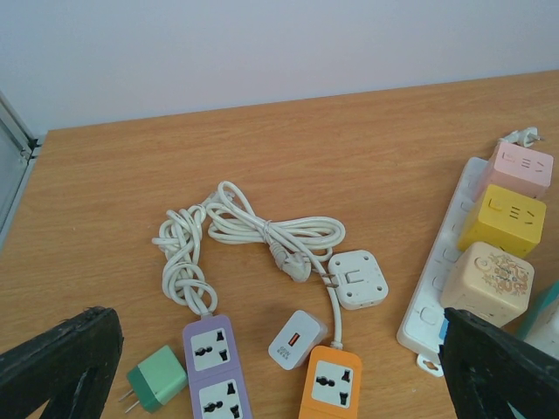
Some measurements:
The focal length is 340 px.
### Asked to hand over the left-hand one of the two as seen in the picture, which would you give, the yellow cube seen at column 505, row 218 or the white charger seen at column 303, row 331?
the white charger

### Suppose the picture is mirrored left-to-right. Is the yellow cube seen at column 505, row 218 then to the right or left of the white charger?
left

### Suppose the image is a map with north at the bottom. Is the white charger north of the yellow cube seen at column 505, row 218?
yes

